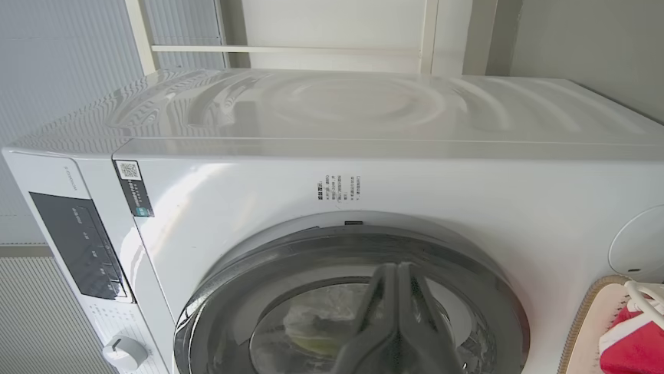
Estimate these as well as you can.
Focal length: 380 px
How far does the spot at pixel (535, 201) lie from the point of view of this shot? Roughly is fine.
Roughly 37 centimetres from the viewpoint.
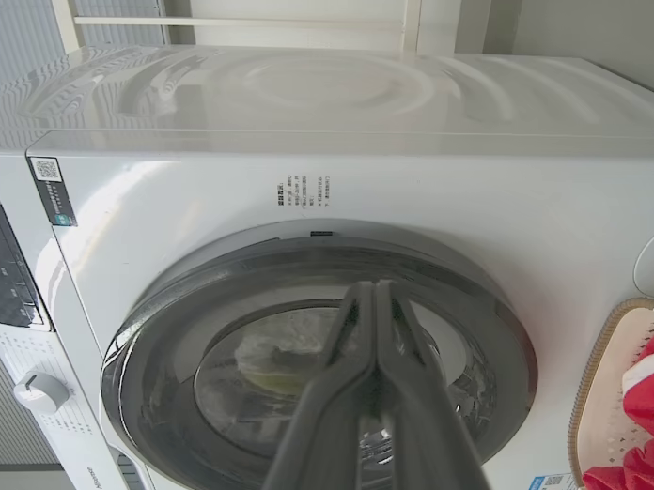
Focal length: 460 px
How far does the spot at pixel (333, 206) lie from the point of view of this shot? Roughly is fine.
Roughly 39 centimetres from the viewpoint.
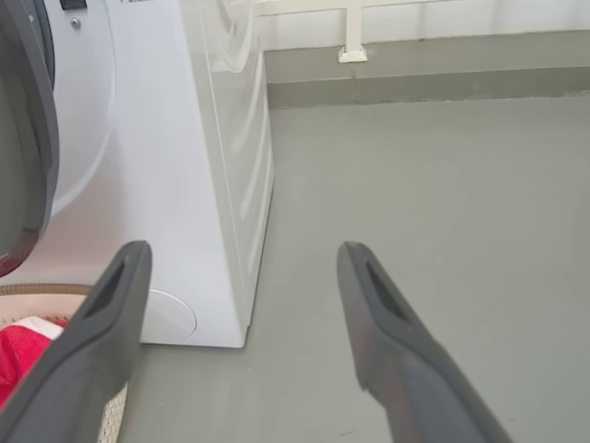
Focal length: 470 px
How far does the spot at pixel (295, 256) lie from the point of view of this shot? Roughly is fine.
Roughly 71 centimetres from the viewpoint.
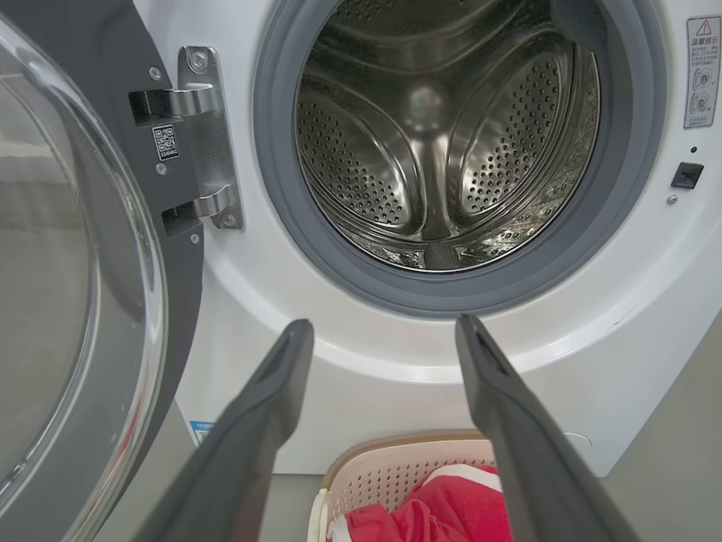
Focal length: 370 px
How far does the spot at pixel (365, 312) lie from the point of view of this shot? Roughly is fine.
Roughly 36 centimetres from the viewpoint.
